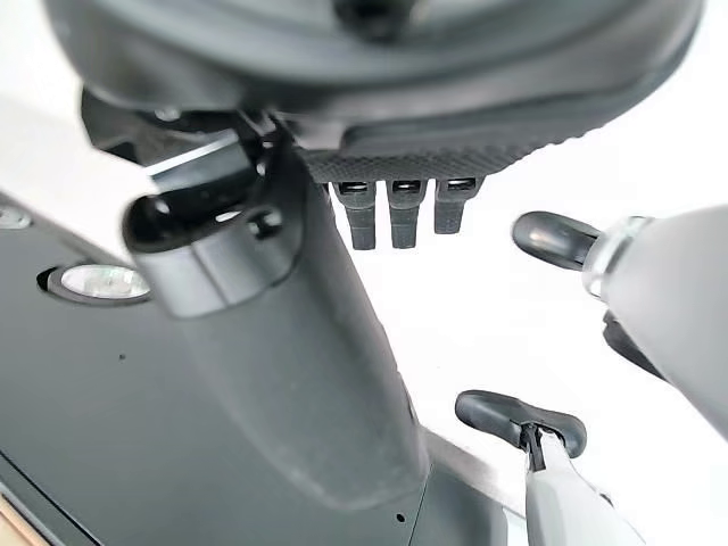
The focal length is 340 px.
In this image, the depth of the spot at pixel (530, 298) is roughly 514 mm.
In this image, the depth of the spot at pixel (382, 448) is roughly 73 mm.
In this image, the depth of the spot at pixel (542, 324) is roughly 514 mm.
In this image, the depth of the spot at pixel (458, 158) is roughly 79 mm.
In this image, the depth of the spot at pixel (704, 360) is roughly 122 mm.
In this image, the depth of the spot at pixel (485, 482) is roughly 535 mm.
